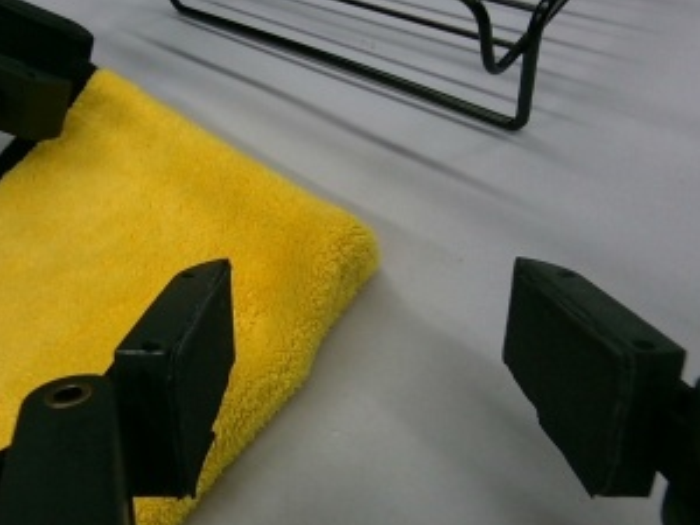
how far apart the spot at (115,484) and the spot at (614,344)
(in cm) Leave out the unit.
6.3

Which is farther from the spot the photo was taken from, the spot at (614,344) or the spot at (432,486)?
spot at (432,486)

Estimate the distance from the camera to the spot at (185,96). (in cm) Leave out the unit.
22.1

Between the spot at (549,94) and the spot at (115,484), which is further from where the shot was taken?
spot at (549,94)

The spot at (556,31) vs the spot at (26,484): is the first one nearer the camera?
No.

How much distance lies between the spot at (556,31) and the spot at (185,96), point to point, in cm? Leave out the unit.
15.6

